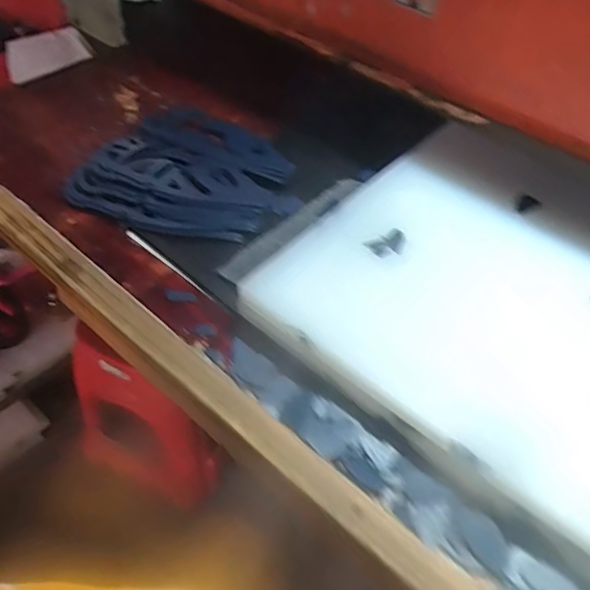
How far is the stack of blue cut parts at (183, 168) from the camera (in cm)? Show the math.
Edge pixels: (76, 169), (302, 204)
Physical size ~ 29.9 cm
Apparent size = sqrt((302 - 76)**2 + (204 - 169)**2) = 229 px
Focal length ~ 530 px
Depth = focal length * physical size / apparent size = 530 * 29.9 / 229 = 69.2 cm
